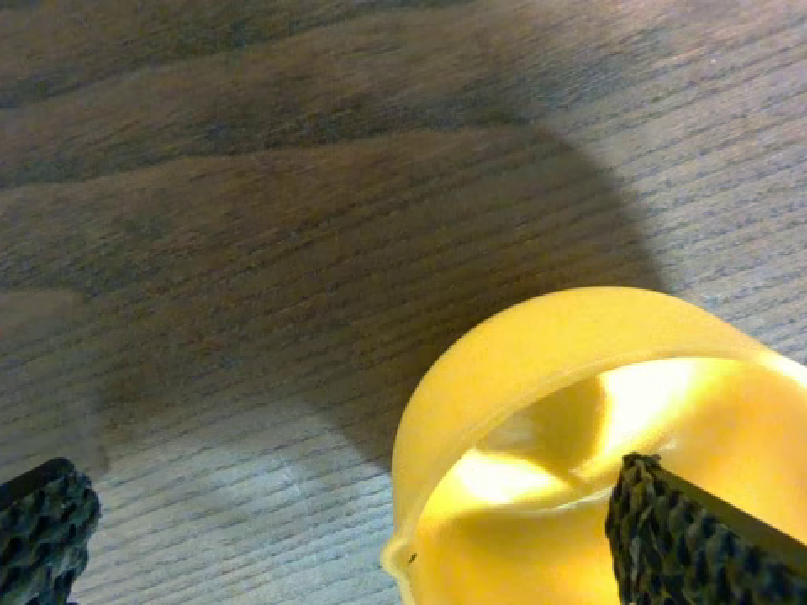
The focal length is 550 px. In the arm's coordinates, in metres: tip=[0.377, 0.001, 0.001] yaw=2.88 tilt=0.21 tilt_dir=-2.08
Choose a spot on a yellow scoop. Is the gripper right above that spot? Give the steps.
Yellow scoop: pixel (622, 427)
Where the gripper would land: (351, 463)
Offset right in the picture ≈ 0.049 m
Offset up in the picture ≈ 0.009 m
Picture right, in the arm's axes = (cos(yaw), sin(yaw)) = (cos(2.88), sin(2.88)) = (-0.966, 0.259)
Picture up, in the arm's axes = (-sin(yaw), cos(yaw)) = (-0.259, -0.966)
Move = offset right × picture right + offset up × picture up = 0.049 × (-0.966, 0.259) + 0.009 × (-0.259, -0.966) = (-0.050, 0.004) m
New position = tip + move = (0.377, 0.001) + (-0.050, 0.004) = (0.327, 0.005) m
Distance to move = √((-0.050)² + 0.004²) = 0.050 m
Lined up (within 0.02 m)? 0.050 ≥ 0.02, so no
